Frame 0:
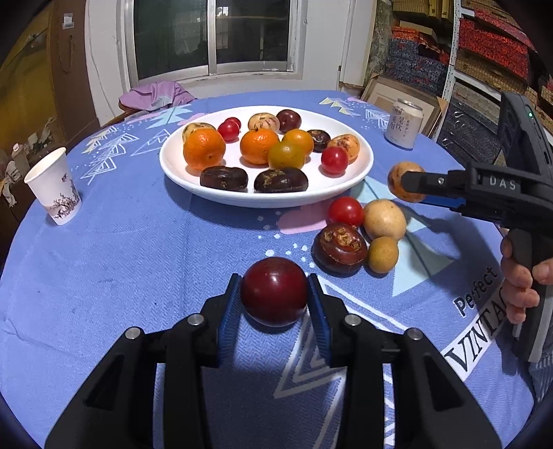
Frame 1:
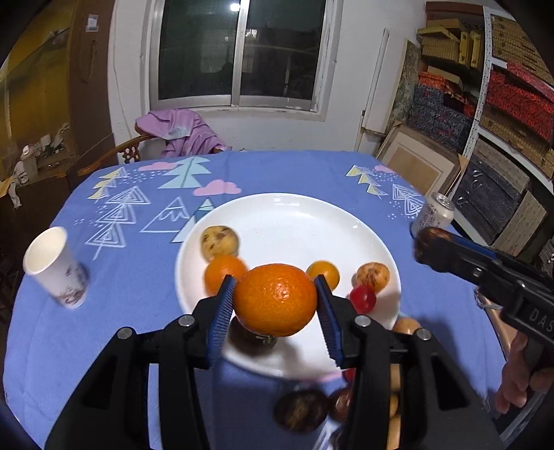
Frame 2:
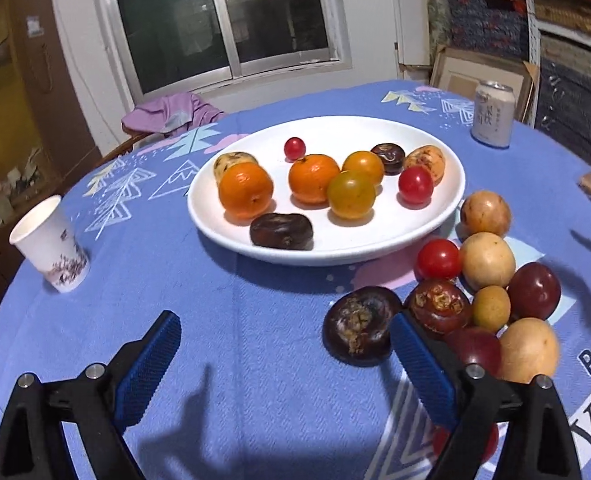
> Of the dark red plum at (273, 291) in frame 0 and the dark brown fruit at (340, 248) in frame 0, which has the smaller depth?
The dark red plum.
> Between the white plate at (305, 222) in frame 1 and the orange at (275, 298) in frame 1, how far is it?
22.5 centimetres.
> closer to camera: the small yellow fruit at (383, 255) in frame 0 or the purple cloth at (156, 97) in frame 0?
The small yellow fruit.
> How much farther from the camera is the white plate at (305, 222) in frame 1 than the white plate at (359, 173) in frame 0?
12.4 centimetres.
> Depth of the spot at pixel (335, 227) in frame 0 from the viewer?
15.9 centimetres.
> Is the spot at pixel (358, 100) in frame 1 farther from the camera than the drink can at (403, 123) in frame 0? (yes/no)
Yes.
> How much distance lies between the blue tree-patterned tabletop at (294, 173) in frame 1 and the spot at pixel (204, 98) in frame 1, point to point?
108.8 centimetres.
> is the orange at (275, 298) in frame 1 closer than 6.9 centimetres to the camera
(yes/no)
No.
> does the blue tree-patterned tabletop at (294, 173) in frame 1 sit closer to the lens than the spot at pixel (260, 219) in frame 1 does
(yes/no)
No.
